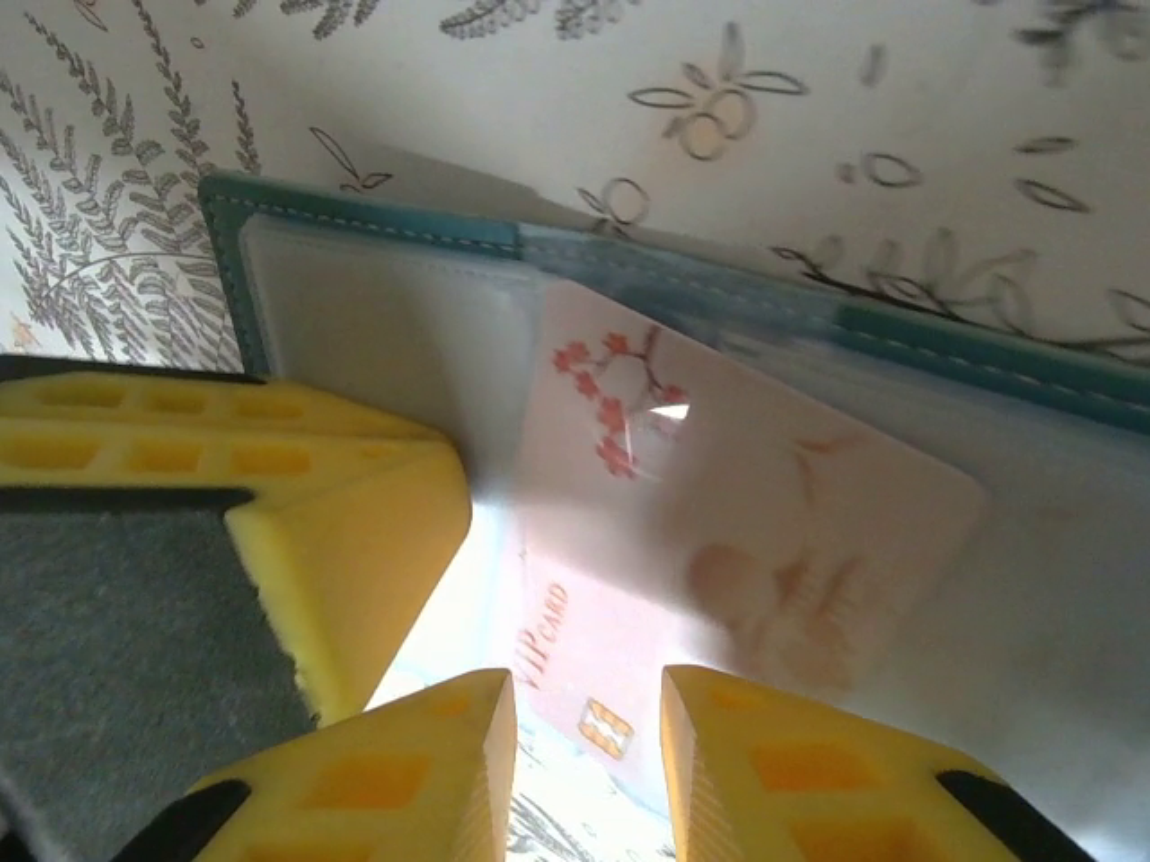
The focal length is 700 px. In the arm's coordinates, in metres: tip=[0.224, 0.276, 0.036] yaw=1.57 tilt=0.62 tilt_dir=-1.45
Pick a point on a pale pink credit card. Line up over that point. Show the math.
Pale pink credit card: pixel (755, 483)
Where the gripper would land: (664, 608)
Gap right in the picture ≈ 0.011 m
Gap up in the picture ≈ 0.026 m
Picture right, in the arm's axes = (cos(yaw), sin(yaw)) = (cos(1.57), sin(1.57)) = (0.001, 1.000)
Picture up, in the arm's axes = (-sin(yaw), cos(yaw)) = (-1.000, 0.001)
Move = gap right * picture right + gap up * picture up = 0.011 * (0.001, 1.000) + 0.026 * (-1.000, 0.001) = (-0.026, 0.011) m
New position = tip + move = (0.224, 0.276) + (-0.026, 0.011) = (0.198, 0.287) m
Distance to move = sqrt((-0.026)^2 + 0.011^2) = 0.028 m
Lined up before moving (within 0.02 m)? 0.028 >= 0.02, so no
